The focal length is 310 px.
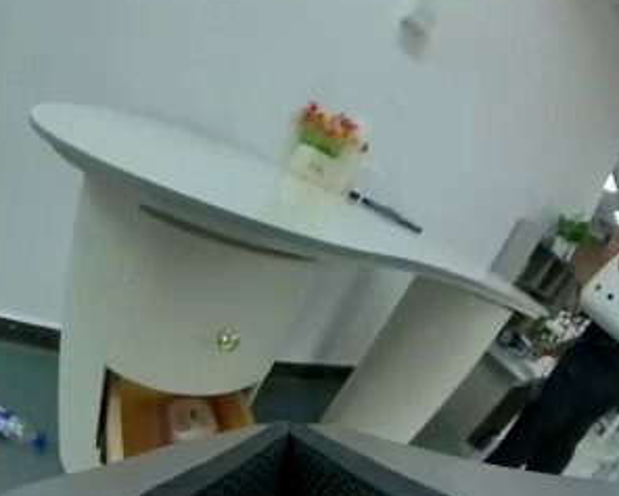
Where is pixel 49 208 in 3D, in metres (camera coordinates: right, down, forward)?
(-0.636, -0.110, 0.633)

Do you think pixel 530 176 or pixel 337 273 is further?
pixel 530 176

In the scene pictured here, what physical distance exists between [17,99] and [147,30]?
1.094 ft

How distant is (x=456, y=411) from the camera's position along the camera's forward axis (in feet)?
4.434

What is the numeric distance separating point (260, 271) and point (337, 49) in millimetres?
726

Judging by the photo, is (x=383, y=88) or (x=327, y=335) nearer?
(x=383, y=88)

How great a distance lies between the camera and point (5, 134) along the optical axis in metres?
0.525

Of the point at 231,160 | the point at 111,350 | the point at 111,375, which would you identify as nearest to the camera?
the point at 111,350

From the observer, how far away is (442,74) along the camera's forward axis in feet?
3.048

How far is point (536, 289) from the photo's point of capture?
5.091 ft

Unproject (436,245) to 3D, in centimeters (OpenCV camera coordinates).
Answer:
(32.7, -0.8, 80.1)

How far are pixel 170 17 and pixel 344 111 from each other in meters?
0.499

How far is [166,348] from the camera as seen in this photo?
33.0 cm

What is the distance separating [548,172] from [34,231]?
2040mm

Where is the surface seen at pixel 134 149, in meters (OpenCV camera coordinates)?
(-0.161, -0.095, 0.265)

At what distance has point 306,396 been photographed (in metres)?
1.158

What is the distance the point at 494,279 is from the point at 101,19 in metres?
1.158

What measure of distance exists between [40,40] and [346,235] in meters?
0.775

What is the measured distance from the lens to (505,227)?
1378mm

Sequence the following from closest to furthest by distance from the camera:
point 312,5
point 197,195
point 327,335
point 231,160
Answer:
point 197,195
point 231,160
point 312,5
point 327,335

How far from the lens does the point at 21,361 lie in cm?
66.7

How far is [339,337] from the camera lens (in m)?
1.230

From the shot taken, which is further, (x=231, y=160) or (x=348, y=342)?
(x=348, y=342)
